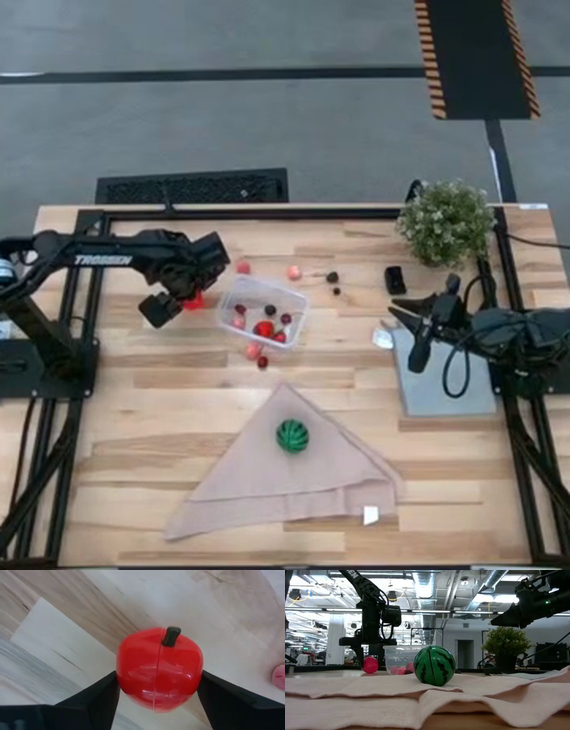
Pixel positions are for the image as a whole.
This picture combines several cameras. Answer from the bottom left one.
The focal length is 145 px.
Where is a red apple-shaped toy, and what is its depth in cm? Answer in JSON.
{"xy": [159, 668], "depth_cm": 7.9}
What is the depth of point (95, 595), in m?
0.108
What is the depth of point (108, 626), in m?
0.115
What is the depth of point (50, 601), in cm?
10.6
